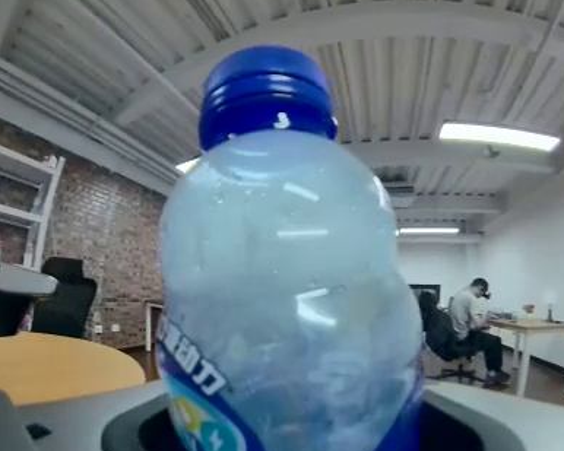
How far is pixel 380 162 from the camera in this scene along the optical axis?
260.3 centimetres

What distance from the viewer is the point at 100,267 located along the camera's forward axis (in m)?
2.281

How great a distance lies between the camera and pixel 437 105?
1.904 meters

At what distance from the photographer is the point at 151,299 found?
2.847 metres

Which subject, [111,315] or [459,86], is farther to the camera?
[111,315]

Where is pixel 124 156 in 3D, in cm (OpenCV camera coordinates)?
(-211.8, -99.2, 272.2)

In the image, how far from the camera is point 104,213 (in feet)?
7.972

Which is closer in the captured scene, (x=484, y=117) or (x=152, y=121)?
(x=484, y=117)

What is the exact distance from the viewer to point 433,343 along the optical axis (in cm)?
165.7

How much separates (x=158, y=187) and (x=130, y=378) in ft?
10.709

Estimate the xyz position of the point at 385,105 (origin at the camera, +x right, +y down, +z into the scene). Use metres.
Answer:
(1.039, -1.300, 2.109)

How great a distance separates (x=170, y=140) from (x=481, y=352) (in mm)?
4785

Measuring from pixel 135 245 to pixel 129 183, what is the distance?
2.809ft

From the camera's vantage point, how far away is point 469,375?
5.087 ft

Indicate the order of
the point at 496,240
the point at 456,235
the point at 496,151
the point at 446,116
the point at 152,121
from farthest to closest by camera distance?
the point at 456,235 → the point at 496,240 → the point at 152,121 → the point at 446,116 → the point at 496,151

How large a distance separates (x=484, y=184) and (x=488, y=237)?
1.400 meters

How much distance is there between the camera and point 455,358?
159.6cm
